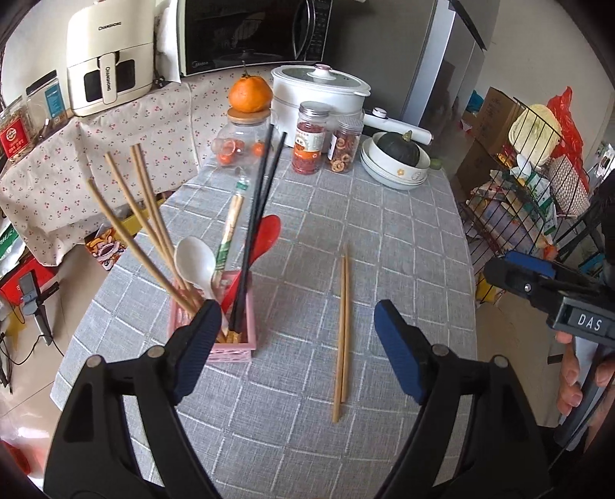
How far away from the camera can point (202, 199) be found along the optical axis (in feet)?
1.325

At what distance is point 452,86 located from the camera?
0.641m

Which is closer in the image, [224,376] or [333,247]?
[224,376]

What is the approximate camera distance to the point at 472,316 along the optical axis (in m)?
0.317

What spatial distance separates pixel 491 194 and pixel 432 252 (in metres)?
0.324

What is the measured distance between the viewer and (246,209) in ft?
1.315

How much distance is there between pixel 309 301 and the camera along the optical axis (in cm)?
31.4

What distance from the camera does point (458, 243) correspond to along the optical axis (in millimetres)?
419

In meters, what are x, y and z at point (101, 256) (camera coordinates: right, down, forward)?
(-0.538, 0.040, 0.485)

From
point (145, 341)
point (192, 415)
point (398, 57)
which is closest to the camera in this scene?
point (192, 415)

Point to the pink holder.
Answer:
[246,338]

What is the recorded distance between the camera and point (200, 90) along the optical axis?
46.9 cm

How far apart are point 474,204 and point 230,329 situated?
2.285 ft

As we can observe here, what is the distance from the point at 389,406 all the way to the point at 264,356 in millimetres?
175

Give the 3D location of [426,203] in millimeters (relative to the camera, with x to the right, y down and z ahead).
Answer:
(299, -89, 484)

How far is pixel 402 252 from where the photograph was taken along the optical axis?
0.387 m

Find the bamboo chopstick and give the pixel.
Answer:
[137,251]

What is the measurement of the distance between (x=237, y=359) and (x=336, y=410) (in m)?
0.130

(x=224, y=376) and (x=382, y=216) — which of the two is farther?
(x=382, y=216)
